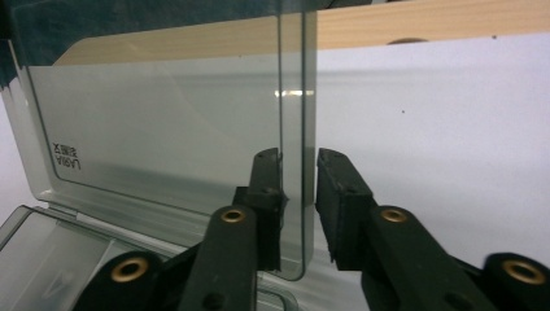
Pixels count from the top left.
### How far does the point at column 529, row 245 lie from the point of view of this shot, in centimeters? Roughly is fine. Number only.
12

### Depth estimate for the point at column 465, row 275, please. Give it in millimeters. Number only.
52

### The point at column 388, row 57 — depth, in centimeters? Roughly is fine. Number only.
21

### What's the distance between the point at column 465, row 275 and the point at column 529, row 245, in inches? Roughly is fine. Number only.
4

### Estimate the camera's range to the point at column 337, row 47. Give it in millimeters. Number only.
268

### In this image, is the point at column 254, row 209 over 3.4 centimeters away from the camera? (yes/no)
yes

